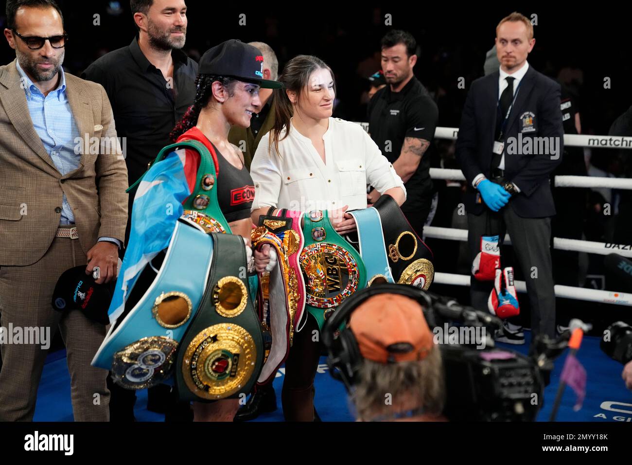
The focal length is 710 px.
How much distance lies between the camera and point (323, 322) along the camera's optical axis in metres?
2.70

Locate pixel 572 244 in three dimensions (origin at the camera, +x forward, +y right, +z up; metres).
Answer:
(4.28, 1.54, -0.07)

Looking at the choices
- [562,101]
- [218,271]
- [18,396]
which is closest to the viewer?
[218,271]

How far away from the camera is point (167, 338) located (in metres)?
2.17

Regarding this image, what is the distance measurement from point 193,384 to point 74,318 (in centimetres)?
74

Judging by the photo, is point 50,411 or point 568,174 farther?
point 568,174

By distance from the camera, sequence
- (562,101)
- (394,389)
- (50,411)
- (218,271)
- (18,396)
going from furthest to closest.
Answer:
(562,101) > (50,411) > (18,396) > (218,271) > (394,389)

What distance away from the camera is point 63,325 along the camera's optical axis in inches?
108

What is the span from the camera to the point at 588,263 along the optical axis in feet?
16.9

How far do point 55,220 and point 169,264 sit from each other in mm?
764

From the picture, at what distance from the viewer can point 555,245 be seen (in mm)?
4324

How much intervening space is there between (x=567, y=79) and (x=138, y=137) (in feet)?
15.9

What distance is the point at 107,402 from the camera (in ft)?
9.11

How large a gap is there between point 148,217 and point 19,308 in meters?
0.80

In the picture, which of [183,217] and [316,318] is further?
[316,318]

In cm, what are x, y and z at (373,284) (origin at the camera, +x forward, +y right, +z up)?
(271, 22, -20)

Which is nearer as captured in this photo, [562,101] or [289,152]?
[289,152]

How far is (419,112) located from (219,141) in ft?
6.34

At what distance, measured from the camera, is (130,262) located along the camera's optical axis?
2229mm

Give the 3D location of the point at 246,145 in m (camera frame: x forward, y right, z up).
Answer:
(3.36, -0.33, 0.41)

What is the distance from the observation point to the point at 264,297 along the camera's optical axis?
8.77 ft

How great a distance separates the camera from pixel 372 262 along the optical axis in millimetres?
2717

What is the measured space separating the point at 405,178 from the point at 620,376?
1.61m
